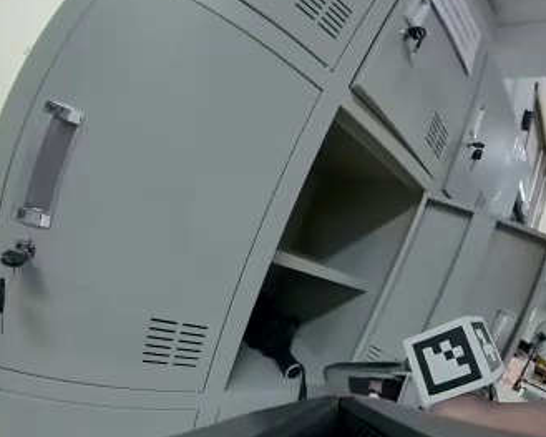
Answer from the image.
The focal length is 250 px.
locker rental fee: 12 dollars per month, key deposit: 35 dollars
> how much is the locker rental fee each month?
the locker rental fee is 12 dollars per month.
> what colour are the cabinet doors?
the cabinet doors are grey.
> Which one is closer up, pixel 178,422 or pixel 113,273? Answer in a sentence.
Pixel 113,273 sits closer.
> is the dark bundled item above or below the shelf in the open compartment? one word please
below
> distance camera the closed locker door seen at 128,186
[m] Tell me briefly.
Close to 0.238 metres.
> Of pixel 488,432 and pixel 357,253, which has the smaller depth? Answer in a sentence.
Pretty sure it's pixel 488,432.
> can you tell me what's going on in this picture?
it's a tilted close-up of a bank of metal lockers with keys in their locks, one compartment standing open with a dark item inside, and a cube with a black and white marker near the bottom right.
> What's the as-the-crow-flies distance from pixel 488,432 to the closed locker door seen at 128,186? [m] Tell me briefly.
Roughly 0.299 metres in a straight line.
